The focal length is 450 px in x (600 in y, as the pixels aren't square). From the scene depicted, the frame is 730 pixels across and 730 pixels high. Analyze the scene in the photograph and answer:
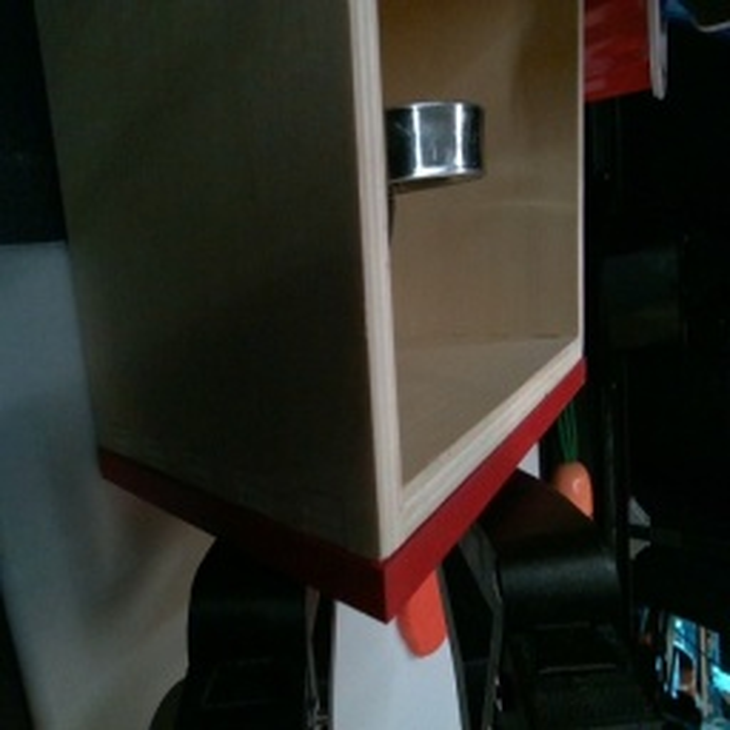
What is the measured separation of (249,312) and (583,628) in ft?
0.213

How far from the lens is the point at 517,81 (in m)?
0.119

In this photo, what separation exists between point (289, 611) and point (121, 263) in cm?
5.7

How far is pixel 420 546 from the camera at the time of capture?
65 millimetres

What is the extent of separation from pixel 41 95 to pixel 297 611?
0.093 meters

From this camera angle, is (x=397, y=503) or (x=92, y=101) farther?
(x=92, y=101)

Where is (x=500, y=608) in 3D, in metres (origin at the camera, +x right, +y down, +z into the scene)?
(0.022, 0.029, 0.073)

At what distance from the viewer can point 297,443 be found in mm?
64

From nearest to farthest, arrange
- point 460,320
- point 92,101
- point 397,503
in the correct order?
1. point 397,503
2. point 92,101
3. point 460,320

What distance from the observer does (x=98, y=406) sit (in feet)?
0.319

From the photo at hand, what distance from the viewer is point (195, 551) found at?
0.390 feet

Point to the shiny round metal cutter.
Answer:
(432, 138)

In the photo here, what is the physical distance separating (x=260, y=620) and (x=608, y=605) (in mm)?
56

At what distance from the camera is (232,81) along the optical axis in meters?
0.062

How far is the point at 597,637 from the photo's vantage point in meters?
0.070

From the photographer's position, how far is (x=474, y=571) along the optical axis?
8.5 cm

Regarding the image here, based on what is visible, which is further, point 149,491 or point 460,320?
point 460,320

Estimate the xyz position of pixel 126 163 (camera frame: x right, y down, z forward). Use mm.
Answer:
(-43, -28, 79)
